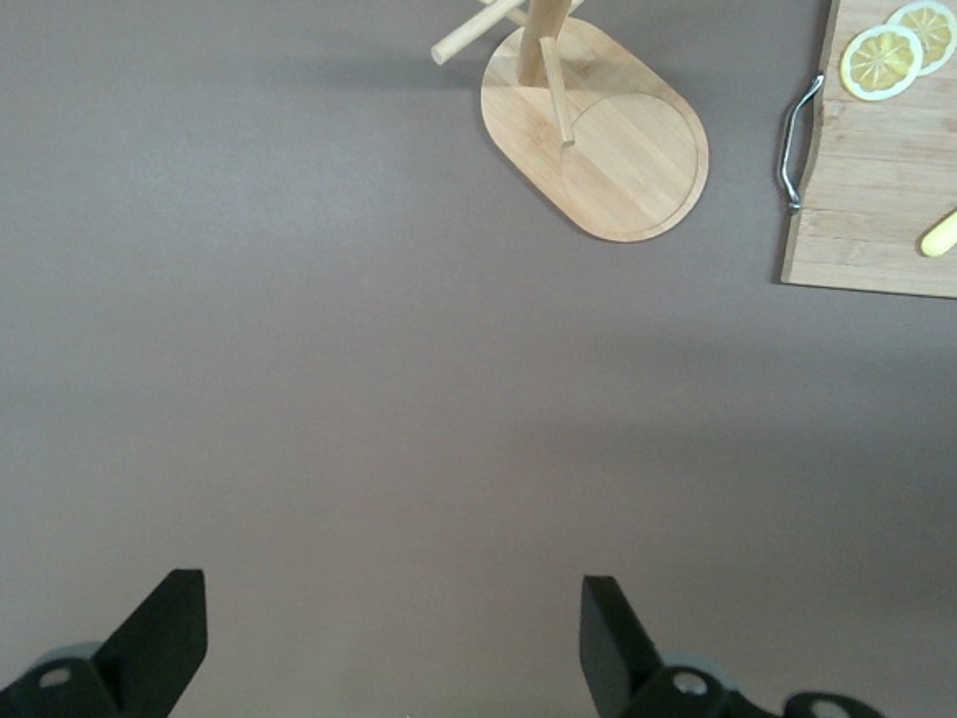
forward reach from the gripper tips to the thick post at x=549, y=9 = 24 centimetres.
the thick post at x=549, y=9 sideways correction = Right 8 centimetres.
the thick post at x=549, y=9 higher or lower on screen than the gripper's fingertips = Higher.
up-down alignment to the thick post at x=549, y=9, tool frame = Up 26 centimetres.
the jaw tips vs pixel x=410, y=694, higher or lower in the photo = Higher.
